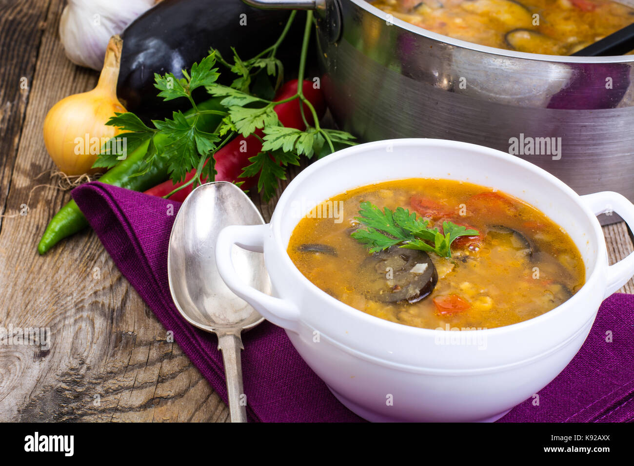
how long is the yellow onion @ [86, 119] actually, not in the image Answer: 68 mm.
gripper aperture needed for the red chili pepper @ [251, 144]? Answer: 24 mm.
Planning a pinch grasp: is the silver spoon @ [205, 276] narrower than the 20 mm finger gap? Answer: Nope.
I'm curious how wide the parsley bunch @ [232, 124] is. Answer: 97 mm.
